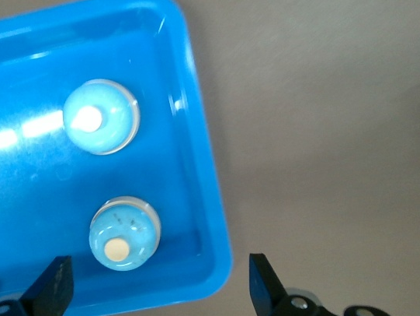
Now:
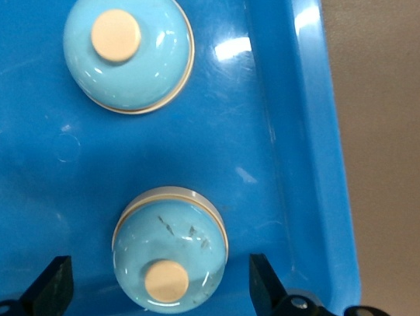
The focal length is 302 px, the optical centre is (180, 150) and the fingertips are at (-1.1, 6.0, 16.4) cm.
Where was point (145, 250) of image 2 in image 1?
[106, 233]
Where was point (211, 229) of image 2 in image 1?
[145, 221]
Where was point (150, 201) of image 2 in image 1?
[111, 205]
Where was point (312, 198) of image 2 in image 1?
[202, 203]
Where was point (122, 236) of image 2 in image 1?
[94, 225]
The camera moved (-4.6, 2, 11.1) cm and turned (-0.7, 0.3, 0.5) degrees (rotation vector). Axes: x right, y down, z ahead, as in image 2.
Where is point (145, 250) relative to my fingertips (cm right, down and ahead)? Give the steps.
Same point in image 1: (106, 233)
Lens distortion: small
With the camera's turn undone = (106, 233) rotated by (0.7, -0.3, -0.5) degrees = (105, 230)
Disparity in x = 105 - 145 = -40 px
Pixels from centre = 105 - 180 = -75 px
Depth = (focal length * move right - pixels from centre * move ahead) / disparity = (302 * (-4.6) - (-75) * 11.1) / (-40) = (-1389.2 - (-832.5)) / (-40) = -556.7 / (-40) = 13.9 cm
Right of the camera = (x - centre x) * depth / focal length = (145 - 180) * 13.9 / 302 = -1.6 cm
Down from the camera = (y - centre y) * depth / focal length = (250 - 150) * 13.9 / 302 = 4.6 cm
From the fingertips = (right, down, depth) - fingertips = (-1.6, 4.6, 13.9) - (-1.1, 6.0, 16.4) = (-0.5, -1.4, -2.5) cm
Is that point where the fingertips would close? maybe
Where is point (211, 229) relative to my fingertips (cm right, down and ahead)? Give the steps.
Same point in image 1: (145, 221)
Lens distortion: small
With the camera's turn undone = (145, 221) rotated by (0.7, -0.3, -0.5) degrees = (144, 217)
Disparity in x = 144 - 211 = -67 px
Pixels from centre = 144 - 180 = -36 px
Depth = (focal length * move right - pixels from centre * move ahead) / disparity = (302 * (-4.6) - (-36) * 11.1) / (-67) = (-1389.2 - (-399.6)) / (-67) = -989.6 / (-67) = 14.8 cm
Right of the camera = (x - centre x) * depth / focal length = (211 - 180) * 14.8 / 302 = 1.5 cm
Down from the camera = (y - centre y) * depth / focal length = (229 - 150) * 14.8 / 302 = 3.9 cm
From the fingertips = (right, down, depth) - fingertips = (1.5, 3.9, 14.8) - (-1.1, 6.0, 16.4) = (2.6, -2.1, -1.6) cm
Is that point where the fingertips would close? no
